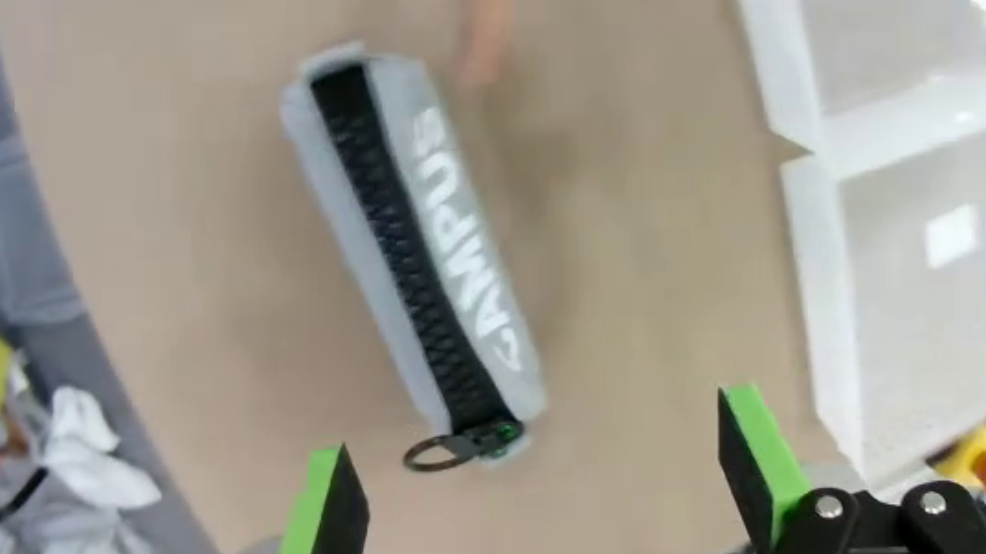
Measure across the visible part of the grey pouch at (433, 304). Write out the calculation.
Real span: about 20.5 cm
Edge pixels: (343, 49), (488, 457)
Apparent span = sqrt((488 - 343)^2 + (457 - 49)^2) = 433 px
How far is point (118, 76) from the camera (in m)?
0.324
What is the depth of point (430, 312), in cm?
28.2
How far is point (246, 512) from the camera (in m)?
0.407
